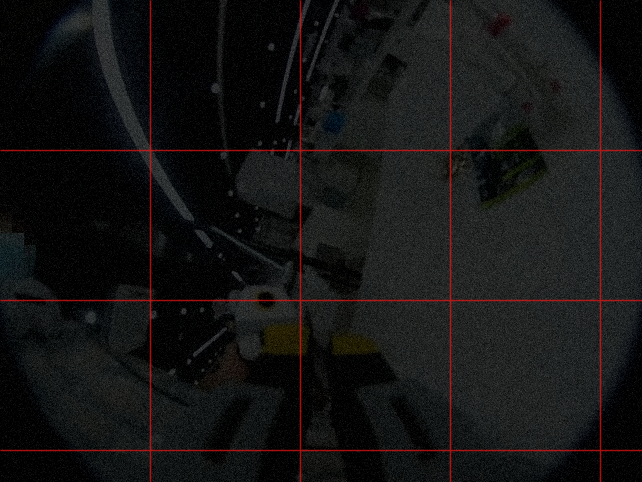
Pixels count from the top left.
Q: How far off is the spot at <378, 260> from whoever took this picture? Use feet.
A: roughly 1.6 feet
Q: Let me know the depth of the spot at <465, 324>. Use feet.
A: roughly 0.6 feet
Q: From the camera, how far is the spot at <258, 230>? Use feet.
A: roughly 18.4 feet
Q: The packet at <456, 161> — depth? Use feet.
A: roughly 0.9 feet
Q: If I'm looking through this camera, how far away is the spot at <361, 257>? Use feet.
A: roughly 6.8 feet
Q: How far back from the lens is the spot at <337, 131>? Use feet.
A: roughly 8.8 feet
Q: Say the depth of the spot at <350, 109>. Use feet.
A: roughly 8.2 feet
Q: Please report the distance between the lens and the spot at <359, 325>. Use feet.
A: roughly 1.4 feet
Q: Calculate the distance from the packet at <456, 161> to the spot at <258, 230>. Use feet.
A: roughly 18.6 feet
